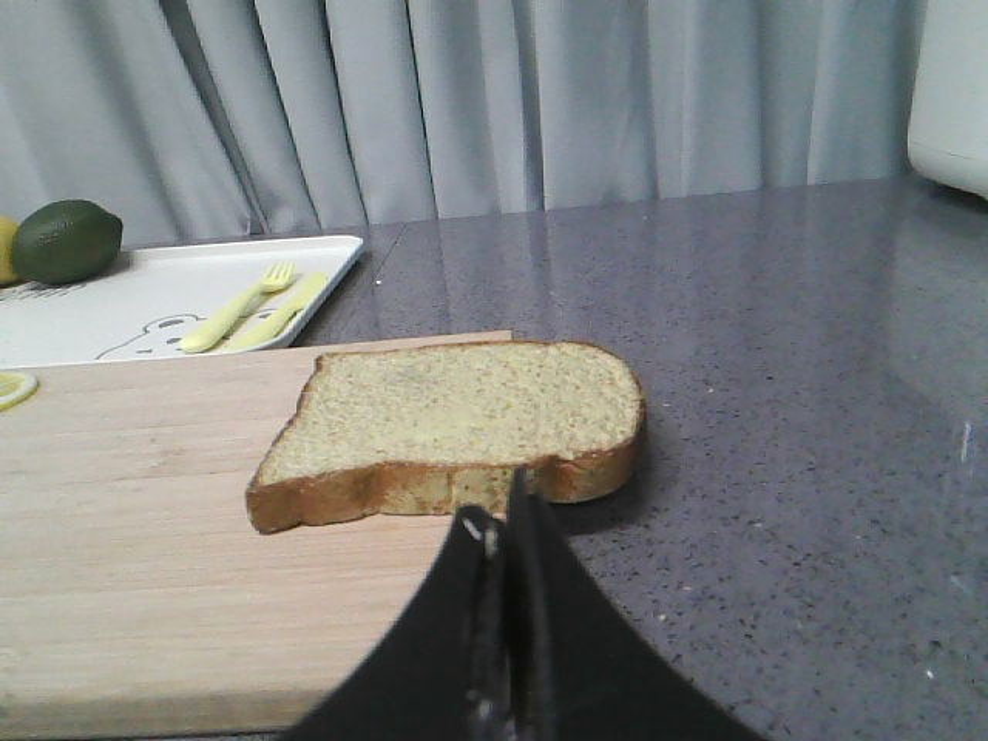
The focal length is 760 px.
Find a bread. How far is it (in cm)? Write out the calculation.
Location: (463, 426)
Edges: (271, 445), (643, 410)
Apparent span = √((643 - 271)² + (445 - 410)²) = 374 px
Physical span ≈ 14.1 cm
Distance = focal length × physical span / apparent span = 760 × 14.1 / 374 = 28.7 cm
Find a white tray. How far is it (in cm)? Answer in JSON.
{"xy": [107, 301], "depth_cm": 59.2}
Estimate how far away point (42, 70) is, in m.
0.72
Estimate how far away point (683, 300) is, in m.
0.48
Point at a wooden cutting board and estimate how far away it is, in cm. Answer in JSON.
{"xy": [139, 527], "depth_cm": 27.4}
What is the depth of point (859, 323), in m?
0.42
